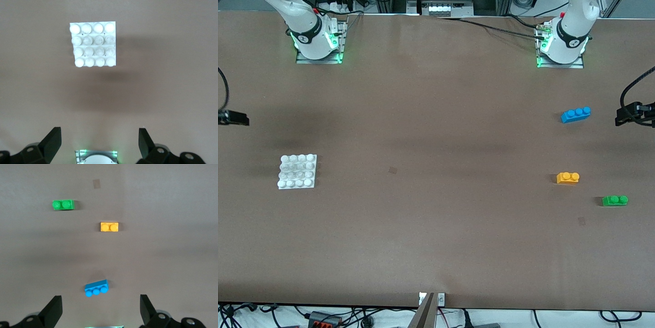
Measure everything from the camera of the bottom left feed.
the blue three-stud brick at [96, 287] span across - 5.4 cm
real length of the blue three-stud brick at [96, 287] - 10.0 cm
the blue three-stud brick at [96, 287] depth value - 54.0 cm
